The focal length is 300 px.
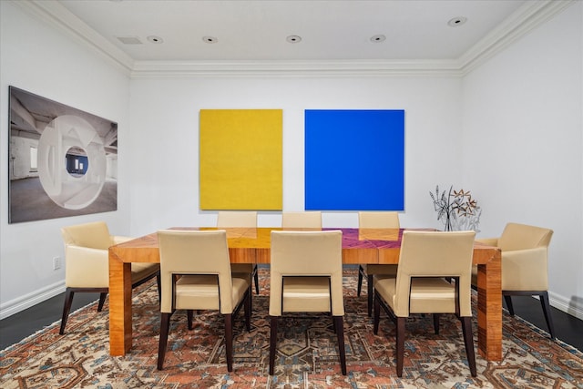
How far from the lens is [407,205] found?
177 inches

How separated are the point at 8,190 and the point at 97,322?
144 cm

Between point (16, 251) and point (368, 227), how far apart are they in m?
3.48

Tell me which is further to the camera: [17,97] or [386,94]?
[386,94]

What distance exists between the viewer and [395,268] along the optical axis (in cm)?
263

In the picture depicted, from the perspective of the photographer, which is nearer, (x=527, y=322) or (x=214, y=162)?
(x=527, y=322)

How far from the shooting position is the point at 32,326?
97.9 inches

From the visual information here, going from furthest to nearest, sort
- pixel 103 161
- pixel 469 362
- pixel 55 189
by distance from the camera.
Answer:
pixel 103 161 → pixel 55 189 → pixel 469 362

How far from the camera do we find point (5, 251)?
267cm

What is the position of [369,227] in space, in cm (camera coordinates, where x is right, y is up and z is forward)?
(87, -37, 331)

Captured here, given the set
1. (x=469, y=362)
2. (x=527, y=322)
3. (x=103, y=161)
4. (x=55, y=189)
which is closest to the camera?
(x=469, y=362)

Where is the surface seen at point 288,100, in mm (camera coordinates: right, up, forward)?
(-48, 1416, 4469)

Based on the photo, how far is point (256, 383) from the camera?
179 cm

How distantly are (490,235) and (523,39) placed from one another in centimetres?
233

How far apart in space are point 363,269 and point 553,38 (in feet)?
9.67

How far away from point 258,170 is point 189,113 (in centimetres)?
137

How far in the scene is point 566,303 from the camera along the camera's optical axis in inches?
109

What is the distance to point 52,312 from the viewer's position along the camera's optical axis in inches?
109

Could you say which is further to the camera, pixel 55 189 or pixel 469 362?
pixel 55 189

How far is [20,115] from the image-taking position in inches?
109

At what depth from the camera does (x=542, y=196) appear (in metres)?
3.06

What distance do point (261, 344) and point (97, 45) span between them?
157 inches

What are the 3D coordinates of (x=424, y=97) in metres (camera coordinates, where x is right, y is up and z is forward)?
(1.99, 1.45, 4.45)
